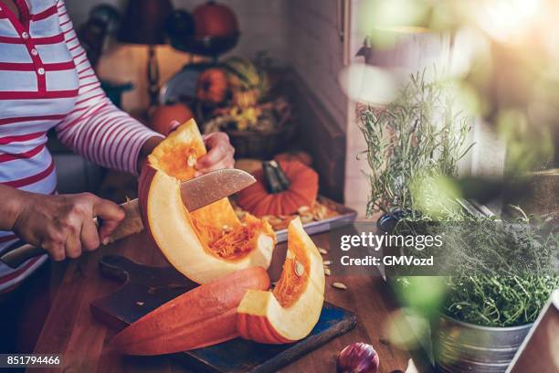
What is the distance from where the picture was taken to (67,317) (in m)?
1.16

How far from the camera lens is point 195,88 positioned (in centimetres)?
271

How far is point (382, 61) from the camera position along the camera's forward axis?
134 cm

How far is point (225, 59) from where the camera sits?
3.06 m

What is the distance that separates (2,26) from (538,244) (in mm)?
1117

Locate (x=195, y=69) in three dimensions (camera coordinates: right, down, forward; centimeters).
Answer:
(-39, -54, 281)

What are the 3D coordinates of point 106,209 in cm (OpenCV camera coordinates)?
(-31, 4, 108)

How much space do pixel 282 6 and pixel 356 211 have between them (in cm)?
184

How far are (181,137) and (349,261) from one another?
0.47m

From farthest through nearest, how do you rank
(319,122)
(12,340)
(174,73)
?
(174,73) > (319,122) > (12,340)

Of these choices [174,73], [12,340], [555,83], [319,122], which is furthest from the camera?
[174,73]

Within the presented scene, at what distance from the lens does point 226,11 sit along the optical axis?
2830 millimetres

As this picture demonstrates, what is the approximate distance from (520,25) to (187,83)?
194 cm

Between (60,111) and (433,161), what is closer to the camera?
(433,161)

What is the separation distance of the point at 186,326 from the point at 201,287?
0.07m

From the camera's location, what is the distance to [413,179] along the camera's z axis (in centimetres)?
108

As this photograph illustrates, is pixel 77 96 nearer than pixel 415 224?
No

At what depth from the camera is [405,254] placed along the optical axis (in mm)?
1072

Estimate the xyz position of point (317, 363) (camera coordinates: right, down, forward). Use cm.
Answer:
(6, 29, 100)

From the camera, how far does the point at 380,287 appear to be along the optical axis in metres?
1.25

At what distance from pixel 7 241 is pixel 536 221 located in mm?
1085

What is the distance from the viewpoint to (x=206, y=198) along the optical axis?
114 centimetres

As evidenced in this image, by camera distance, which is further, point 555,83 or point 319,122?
point 319,122
